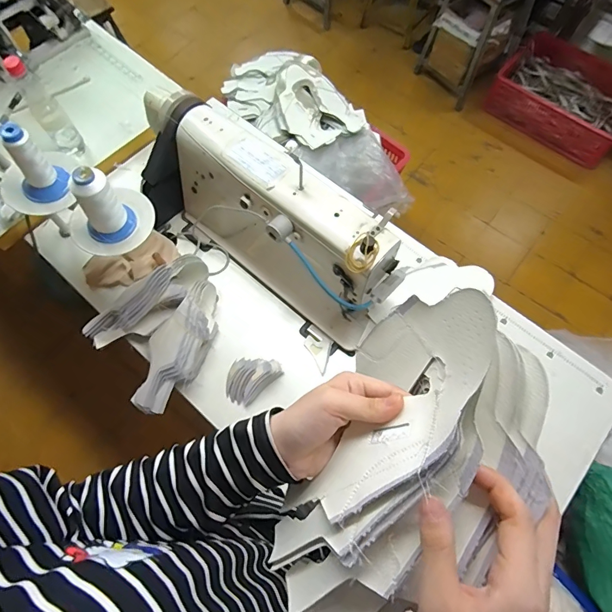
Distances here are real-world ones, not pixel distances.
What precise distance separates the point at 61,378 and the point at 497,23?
7.054 feet

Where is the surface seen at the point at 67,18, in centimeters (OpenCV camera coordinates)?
(-53.3, -64.1, 91.8)

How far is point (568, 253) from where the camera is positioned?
63.42 inches

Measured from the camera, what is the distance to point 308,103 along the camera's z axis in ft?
3.59

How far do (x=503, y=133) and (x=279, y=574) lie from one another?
1.95 m

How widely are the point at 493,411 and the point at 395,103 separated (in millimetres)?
1856

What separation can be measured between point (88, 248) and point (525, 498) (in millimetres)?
619

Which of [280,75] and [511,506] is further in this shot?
[280,75]

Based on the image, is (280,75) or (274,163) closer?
(274,163)

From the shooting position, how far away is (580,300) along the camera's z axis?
1.55 meters

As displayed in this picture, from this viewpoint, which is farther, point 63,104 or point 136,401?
point 63,104

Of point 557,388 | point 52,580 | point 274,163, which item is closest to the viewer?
point 52,580

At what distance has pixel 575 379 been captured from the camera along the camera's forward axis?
74.8 centimetres

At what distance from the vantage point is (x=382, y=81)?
74.63 inches

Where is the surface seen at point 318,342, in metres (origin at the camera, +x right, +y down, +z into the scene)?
(0.023, 0.067, 0.768)

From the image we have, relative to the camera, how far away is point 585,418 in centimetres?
71.8

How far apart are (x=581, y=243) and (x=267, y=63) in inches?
53.66

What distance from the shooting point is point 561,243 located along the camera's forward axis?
1.62 meters

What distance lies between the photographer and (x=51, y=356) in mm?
1567

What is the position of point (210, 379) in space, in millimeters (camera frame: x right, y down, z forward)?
(-175, 135, 756)

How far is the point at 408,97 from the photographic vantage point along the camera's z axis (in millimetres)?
1849

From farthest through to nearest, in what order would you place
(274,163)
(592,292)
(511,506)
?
(592,292), (274,163), (511,506)

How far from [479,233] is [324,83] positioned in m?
0.92
